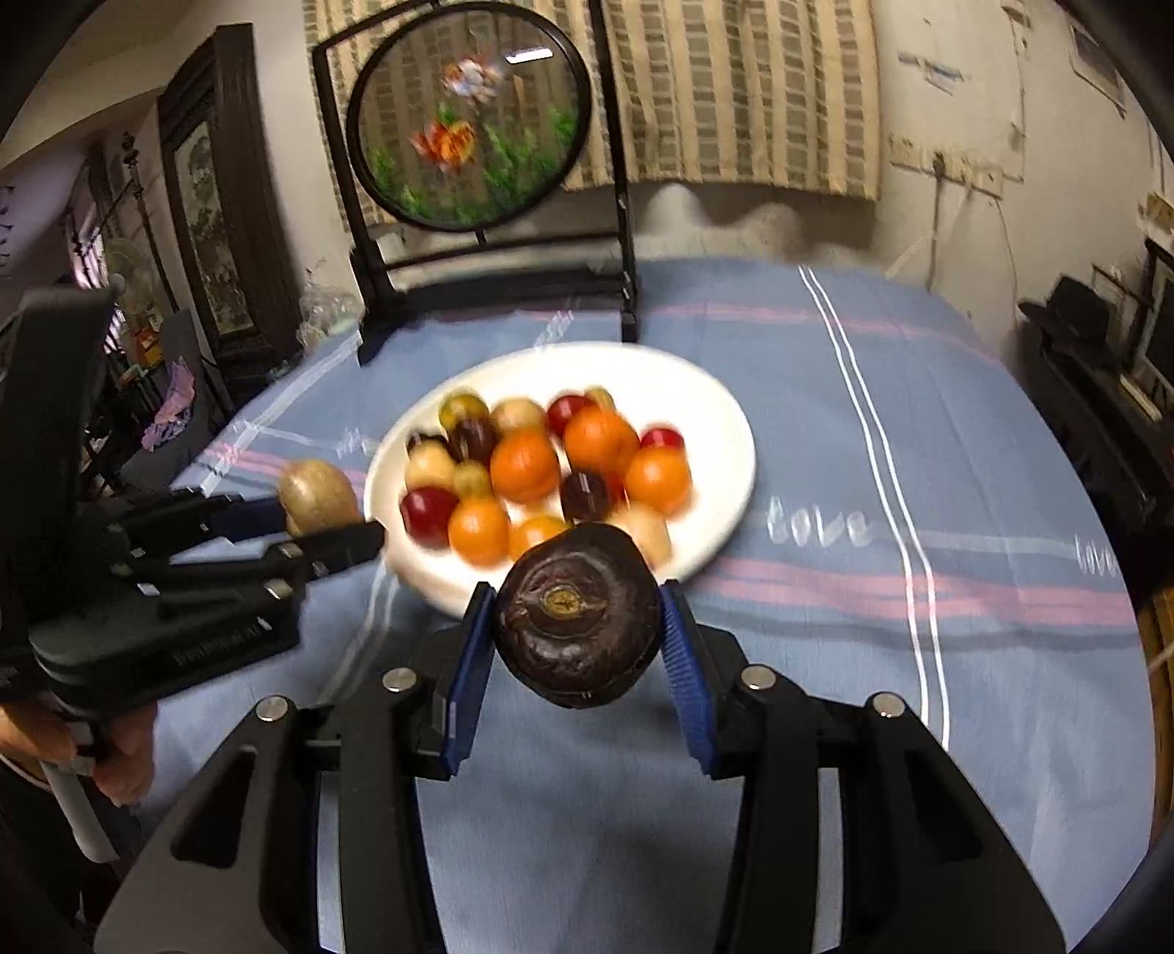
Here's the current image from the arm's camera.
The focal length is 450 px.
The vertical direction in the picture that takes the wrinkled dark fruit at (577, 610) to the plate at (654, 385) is up.
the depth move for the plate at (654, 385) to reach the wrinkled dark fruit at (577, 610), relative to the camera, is closer
